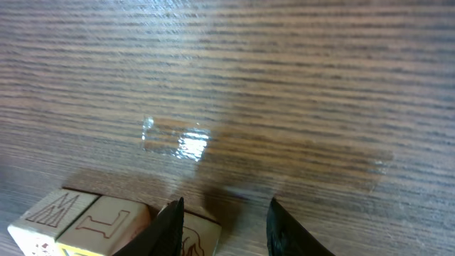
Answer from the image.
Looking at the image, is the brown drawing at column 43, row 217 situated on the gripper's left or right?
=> Left.
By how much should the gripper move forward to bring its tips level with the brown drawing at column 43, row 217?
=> About 1.2 cm.
